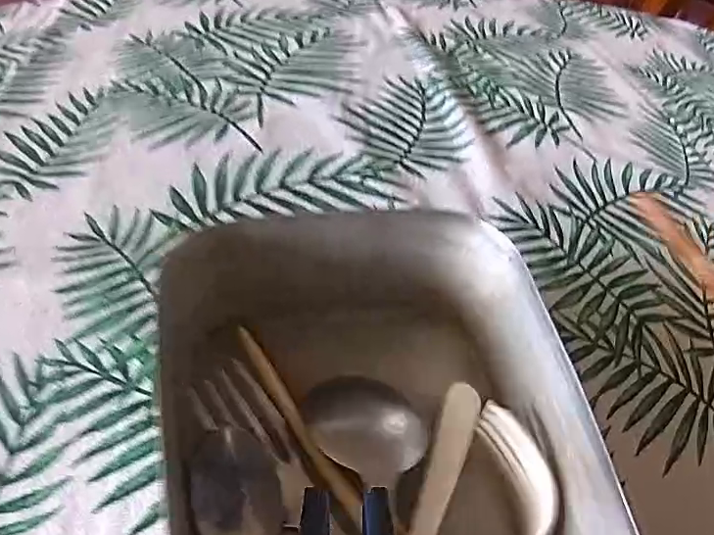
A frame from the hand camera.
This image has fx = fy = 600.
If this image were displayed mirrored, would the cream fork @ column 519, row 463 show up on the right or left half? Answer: left
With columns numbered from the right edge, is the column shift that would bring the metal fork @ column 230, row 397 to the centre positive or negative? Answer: negative
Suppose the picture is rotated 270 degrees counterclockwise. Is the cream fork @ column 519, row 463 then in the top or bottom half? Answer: bottom
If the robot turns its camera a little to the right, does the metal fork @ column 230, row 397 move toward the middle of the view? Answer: no
